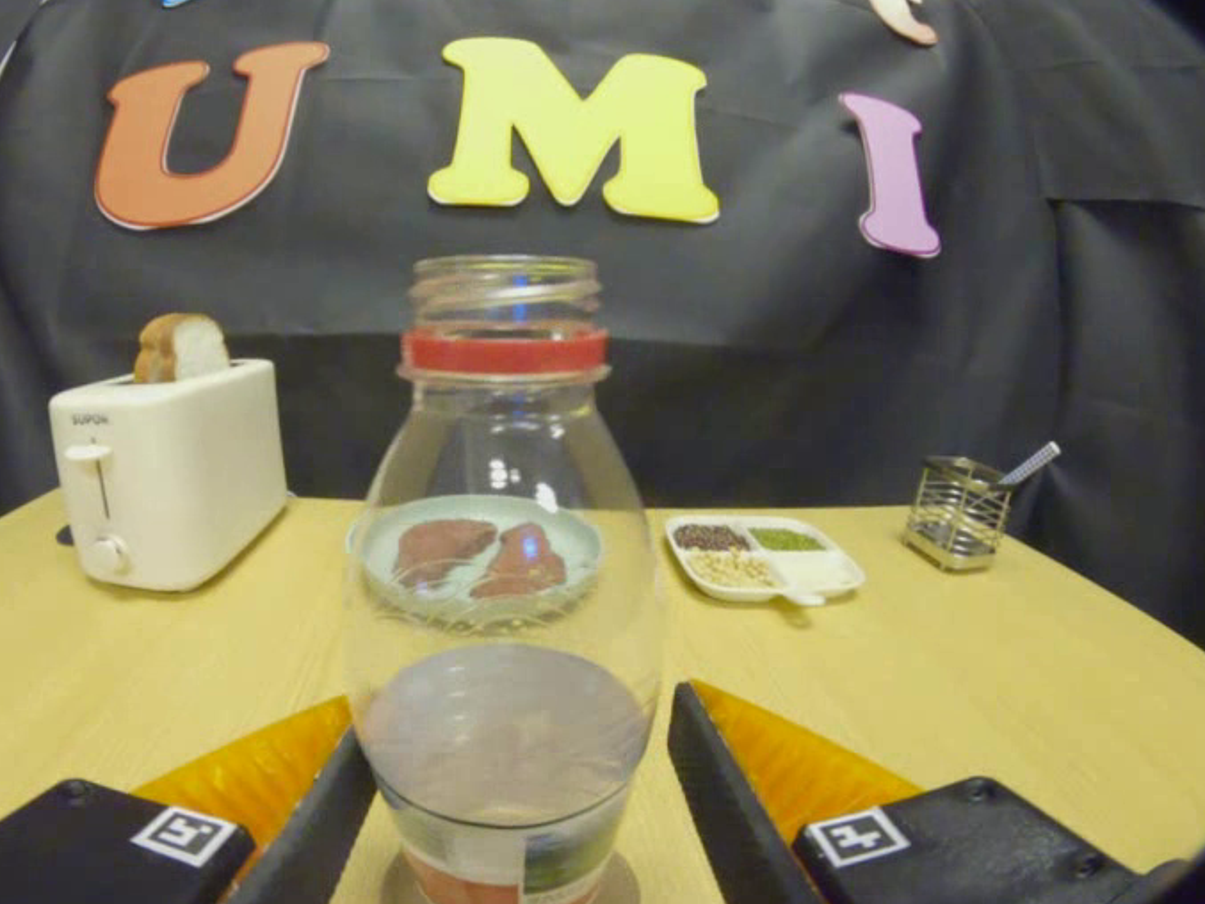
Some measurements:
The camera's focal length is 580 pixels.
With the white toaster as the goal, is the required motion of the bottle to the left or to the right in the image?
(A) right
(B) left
B
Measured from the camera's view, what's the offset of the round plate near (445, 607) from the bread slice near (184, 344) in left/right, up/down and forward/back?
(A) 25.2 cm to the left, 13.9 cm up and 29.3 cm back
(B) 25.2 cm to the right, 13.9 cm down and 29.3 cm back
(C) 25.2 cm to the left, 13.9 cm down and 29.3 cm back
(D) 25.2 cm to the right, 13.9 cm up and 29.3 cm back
B
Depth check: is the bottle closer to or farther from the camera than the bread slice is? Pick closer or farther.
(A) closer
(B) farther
A
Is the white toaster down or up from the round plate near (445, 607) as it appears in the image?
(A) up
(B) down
A
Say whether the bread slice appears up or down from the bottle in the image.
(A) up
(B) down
A
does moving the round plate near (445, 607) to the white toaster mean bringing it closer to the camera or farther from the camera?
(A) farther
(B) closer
A
